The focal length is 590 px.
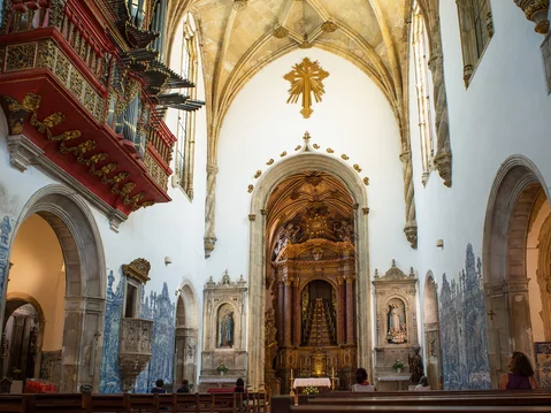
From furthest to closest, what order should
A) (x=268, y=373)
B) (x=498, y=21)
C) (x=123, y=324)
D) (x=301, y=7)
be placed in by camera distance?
(x=268, y=373), (x=301, y=7), (x=123, y=324), (x=498, y=21)

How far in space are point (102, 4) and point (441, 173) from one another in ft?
25.4

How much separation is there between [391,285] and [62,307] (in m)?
9.94

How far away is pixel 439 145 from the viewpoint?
1321 centimetres

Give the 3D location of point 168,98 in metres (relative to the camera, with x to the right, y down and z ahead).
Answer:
(-2.35, -2.38, 12.97)

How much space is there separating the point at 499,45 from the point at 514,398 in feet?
26.6

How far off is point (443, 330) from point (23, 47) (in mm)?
10955

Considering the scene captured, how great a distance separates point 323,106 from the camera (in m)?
20.9

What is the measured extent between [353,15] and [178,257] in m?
10.0

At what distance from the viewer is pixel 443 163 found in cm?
1291

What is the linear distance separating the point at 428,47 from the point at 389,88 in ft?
16.4

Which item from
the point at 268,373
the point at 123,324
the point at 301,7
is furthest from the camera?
the point at 268,373

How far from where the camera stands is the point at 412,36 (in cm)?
1863

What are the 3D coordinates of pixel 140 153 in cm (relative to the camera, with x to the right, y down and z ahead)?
(-258, -101, 1130)

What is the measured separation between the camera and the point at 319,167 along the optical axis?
67.7 feet

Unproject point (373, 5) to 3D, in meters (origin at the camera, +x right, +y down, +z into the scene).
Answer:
(3.14, -6.47, 19.15)

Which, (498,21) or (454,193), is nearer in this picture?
(498,21)

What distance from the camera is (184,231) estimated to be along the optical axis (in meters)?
17.4

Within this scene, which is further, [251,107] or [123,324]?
[251,107]

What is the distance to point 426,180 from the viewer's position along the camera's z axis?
16.5 metres

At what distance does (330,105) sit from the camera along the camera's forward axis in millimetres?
20834

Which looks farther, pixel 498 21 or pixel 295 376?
pixel 295 376

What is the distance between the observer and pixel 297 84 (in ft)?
69.7
